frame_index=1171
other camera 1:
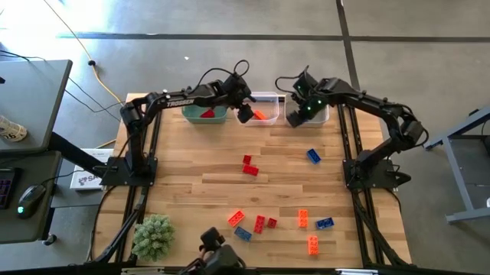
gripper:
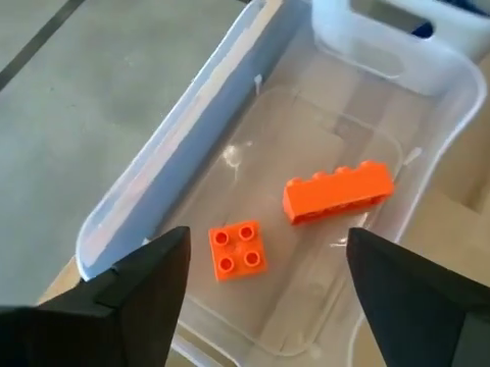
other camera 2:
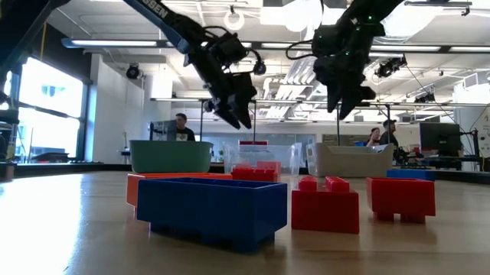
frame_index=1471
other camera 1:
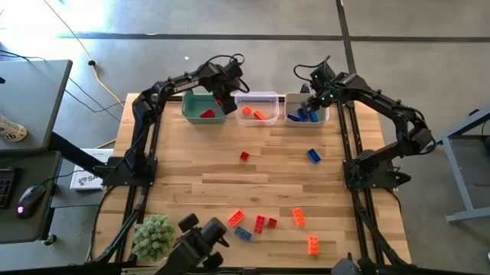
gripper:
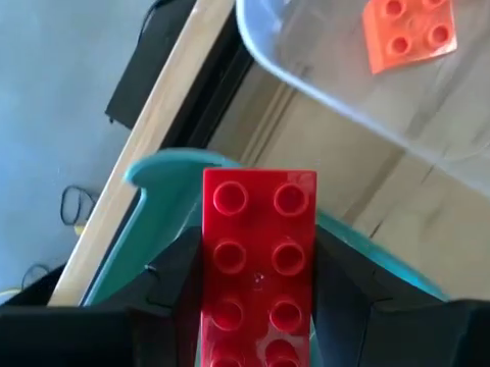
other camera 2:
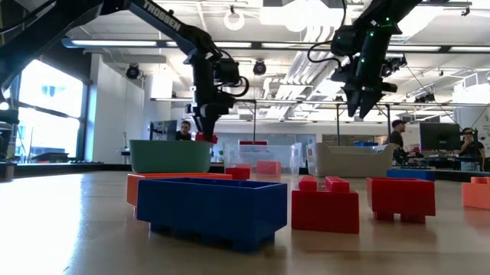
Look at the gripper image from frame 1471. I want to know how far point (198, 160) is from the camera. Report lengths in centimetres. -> 15.8 cm
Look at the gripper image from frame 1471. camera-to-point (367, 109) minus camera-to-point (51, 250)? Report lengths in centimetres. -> -99.6 cm
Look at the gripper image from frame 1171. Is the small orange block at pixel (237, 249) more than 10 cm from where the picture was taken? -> yes
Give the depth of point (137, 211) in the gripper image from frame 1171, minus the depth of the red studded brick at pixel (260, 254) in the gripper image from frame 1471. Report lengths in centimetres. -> 8.8 cm
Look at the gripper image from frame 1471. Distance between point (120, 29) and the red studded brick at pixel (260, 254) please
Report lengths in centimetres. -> 112.9 cm
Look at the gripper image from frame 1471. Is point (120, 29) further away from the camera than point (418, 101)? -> yes
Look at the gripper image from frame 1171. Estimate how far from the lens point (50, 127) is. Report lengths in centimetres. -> 131.4 cm
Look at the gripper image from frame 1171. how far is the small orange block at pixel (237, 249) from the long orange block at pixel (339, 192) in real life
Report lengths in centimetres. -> 7.1 cm
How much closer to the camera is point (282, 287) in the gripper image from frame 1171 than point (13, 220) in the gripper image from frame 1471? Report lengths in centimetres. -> 96.7 cm
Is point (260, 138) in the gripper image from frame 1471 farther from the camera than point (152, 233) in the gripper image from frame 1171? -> no
